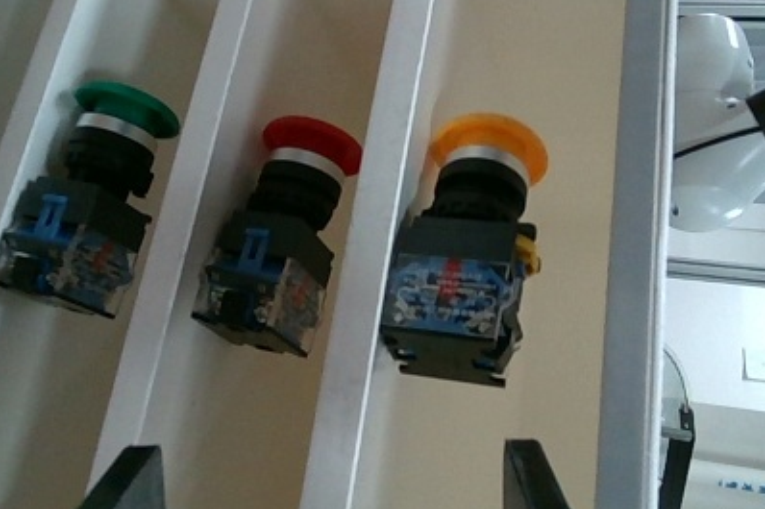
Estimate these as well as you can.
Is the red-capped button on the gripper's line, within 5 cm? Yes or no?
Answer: no
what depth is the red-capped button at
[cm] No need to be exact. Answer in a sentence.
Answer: It's about 26 cm away.
